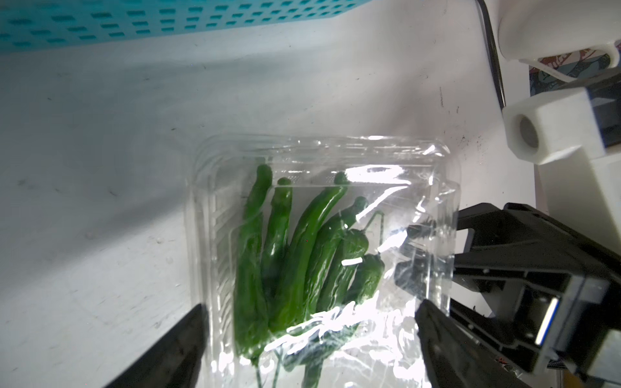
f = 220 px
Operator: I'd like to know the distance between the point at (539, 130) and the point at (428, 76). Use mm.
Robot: Around 144 mm.
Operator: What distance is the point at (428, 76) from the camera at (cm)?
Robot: Around 22.1 cm.
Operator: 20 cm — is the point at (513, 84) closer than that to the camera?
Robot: No.
